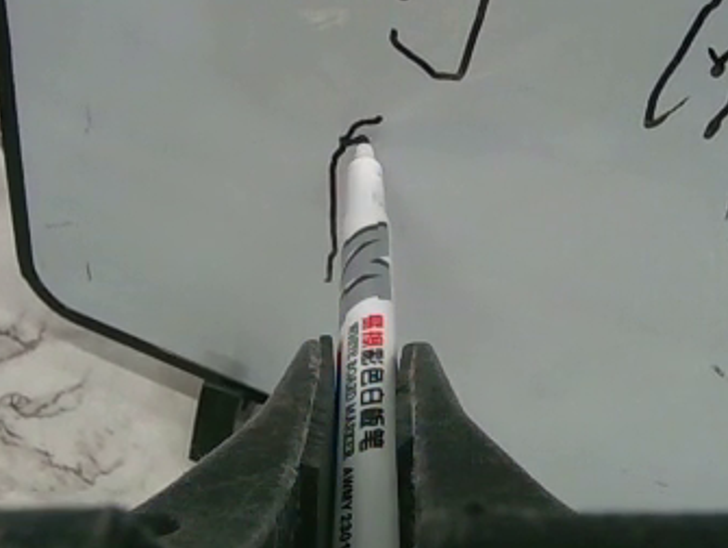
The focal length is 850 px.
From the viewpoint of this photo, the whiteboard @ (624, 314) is 20.5cm away.
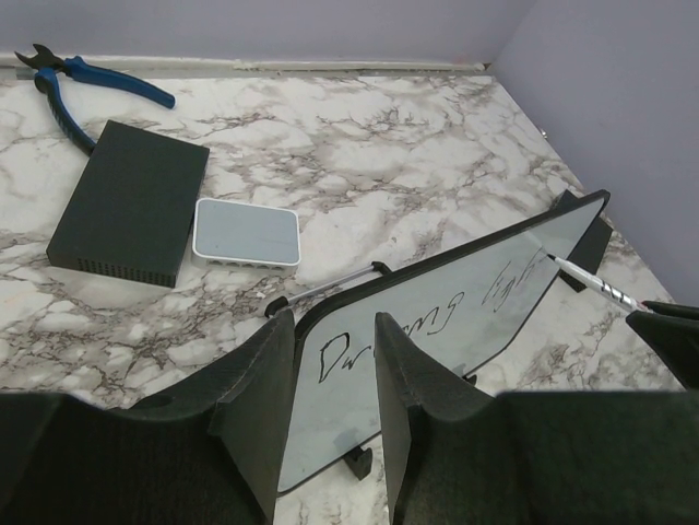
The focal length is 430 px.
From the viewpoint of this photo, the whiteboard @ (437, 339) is 30.5cm away.
